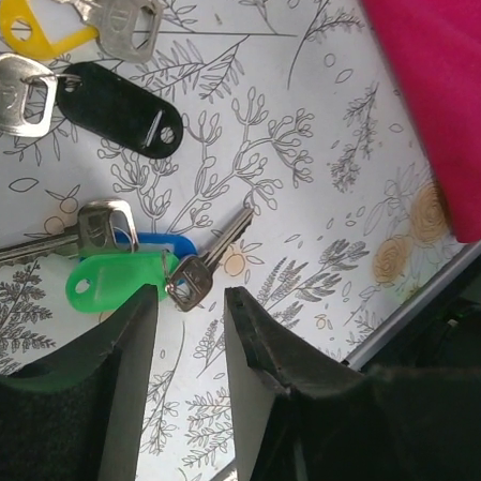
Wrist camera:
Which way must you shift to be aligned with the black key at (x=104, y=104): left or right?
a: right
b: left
b
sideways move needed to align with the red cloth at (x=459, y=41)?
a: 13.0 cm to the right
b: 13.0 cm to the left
a
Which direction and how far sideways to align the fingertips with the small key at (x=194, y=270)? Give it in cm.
0.2 cm to the right
